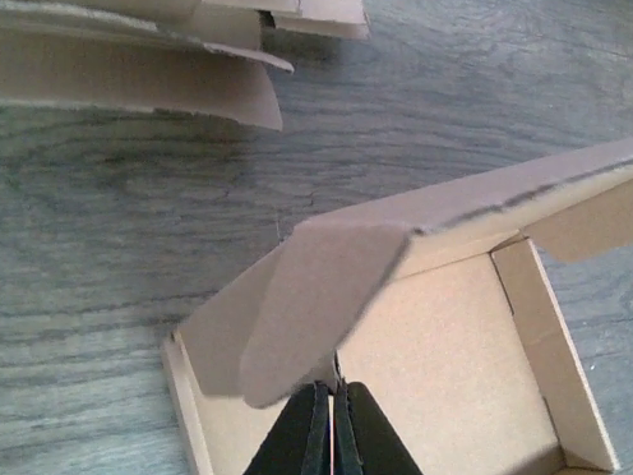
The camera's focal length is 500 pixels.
> What's the depth to the point at (172, 45)? Tell me briefly.
Looking through the camera, the point at (172, 45) is about 8.7 inches away.
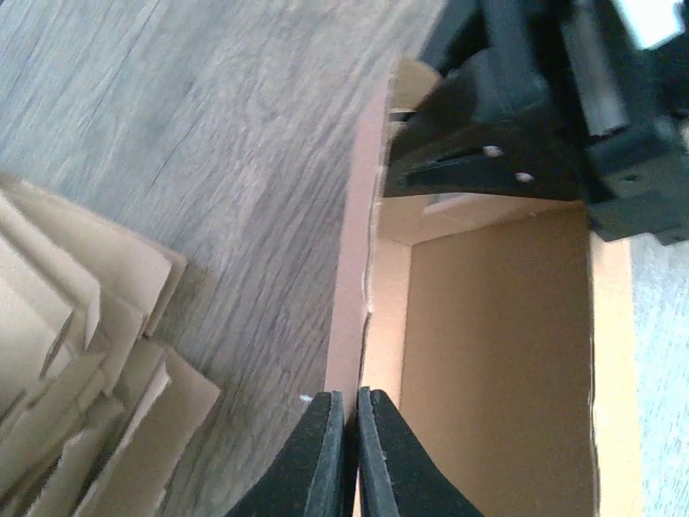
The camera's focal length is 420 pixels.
> What's the depth to the point at (572, 477)? Tell me briefly.
Looking through the camera, the point at (572, 477) is about 5.3 inches away.
